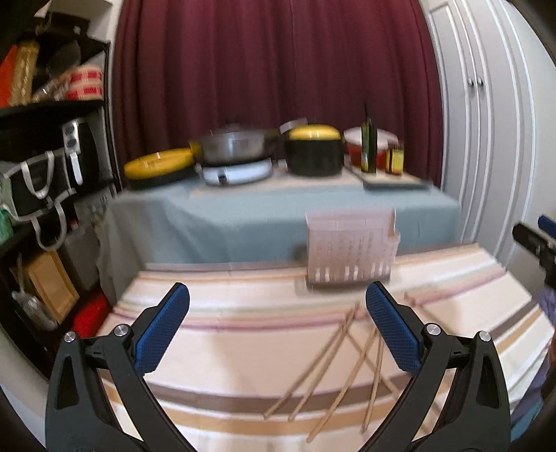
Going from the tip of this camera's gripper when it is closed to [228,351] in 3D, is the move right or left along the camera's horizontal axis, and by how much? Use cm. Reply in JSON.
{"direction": "left", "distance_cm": 7.6}

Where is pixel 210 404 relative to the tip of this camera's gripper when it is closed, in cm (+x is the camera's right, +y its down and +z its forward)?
(-9.0, 20.4, 7.0)

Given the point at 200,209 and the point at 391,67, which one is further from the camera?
the point at 391,67

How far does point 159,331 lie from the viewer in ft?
0.25

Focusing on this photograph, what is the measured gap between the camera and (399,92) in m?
0.82

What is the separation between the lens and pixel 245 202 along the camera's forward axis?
24.18 inches

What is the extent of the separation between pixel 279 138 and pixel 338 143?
0.679 feet

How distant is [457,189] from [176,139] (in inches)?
58.90

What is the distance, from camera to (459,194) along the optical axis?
2.649 ft

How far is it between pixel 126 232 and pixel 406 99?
4.481 ft

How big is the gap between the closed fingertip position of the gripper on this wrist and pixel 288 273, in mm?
345

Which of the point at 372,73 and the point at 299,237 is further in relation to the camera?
the point at 372,73

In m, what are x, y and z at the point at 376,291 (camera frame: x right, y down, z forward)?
(0.054, 0.036, 0.104)

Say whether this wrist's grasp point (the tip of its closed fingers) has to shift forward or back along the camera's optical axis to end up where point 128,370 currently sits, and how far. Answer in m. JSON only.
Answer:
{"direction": "back", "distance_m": 0.085}

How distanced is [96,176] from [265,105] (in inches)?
34.10

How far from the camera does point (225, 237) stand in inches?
23.46

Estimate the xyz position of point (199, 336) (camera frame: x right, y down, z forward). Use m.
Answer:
(-0.133, 0.189, 0.314)

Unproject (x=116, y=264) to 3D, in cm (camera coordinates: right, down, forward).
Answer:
(-56.6, 13.5, 58.7)

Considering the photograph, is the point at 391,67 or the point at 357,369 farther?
the point at 391,67

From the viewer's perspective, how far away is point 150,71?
2.435 ft

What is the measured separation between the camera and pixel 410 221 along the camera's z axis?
575 millimetres

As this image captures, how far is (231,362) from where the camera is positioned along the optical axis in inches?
10.60

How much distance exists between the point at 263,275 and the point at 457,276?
0.47 meters

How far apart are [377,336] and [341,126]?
3.138 feet

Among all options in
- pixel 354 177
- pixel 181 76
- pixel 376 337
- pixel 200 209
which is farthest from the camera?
pixel 181 76

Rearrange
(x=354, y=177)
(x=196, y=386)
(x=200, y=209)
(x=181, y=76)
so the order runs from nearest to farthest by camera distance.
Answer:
(x=196, y=386) → (x=200, y=209) → (x=354, y=177) → (x=181, y=76)

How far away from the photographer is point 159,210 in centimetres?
58.4
